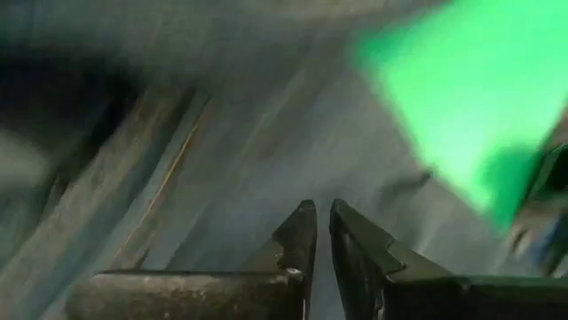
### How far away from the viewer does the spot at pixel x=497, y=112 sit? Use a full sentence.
The distance from the camera to the spot at pixel x=497, y=112 is 7.9 inches.

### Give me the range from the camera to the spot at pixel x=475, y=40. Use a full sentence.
The range from the camera to the spot at pixel x=475, y=40 is 7.8 inches.

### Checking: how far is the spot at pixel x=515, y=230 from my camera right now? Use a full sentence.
Measured from the camera, the spot at pixel x=515, y=230 is 7.6 inches away.

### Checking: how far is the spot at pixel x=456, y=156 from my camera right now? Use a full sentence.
The z-distance from the camera to the spot at pixel x=456, y=156 is 7.6 inches.

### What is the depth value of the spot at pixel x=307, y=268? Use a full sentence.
The distance from the camera to the spot at pixel x=307, y=268 is 2.5 inches.

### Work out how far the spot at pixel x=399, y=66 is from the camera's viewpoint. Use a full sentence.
Looking through the camera, the spot at pixel x=399, y=66 is about 7.3 inches away.

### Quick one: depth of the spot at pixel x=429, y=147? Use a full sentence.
Seen from the camera, the spot at pixel x=429, y=147 lies at a depth of 7.5 inches.

